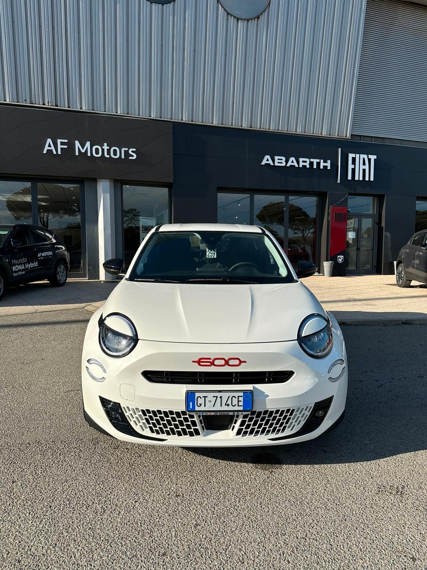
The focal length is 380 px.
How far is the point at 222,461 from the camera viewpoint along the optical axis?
2.50 meters

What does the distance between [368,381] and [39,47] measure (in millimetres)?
13394

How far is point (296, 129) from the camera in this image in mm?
14570

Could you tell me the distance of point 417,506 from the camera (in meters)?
2.10

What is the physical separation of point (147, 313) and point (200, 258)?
1302 mm

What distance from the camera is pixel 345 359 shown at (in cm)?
255

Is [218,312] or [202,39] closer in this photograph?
[218,312]

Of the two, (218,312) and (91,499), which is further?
(218,312)

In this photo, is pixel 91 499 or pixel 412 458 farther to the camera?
pixel 412 458

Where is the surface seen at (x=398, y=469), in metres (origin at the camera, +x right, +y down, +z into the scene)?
(1.18, 1.18, 2.44)

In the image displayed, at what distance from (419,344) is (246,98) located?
1139 centimetres

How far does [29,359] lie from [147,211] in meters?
9.91

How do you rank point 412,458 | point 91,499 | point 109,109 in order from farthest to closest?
1. point 109,109
2. point 412,458
3. point 91,499

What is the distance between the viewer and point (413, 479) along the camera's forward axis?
92.4 inches

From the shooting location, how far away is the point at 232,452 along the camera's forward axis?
2609mm

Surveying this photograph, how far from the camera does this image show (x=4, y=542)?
5.91ft

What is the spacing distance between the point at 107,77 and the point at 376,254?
12336mm

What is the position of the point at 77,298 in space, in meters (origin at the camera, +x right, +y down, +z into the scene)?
(-3.21, 0.31, 9.04)

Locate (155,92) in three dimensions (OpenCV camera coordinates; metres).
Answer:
(-1.95, -6.47, 12.91)

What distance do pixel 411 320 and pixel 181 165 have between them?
9383 millimetres

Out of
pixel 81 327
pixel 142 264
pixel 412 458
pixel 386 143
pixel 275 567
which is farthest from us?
pixel 386 143

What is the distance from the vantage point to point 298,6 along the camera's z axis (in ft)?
44.1

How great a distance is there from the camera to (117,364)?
7.58 ft
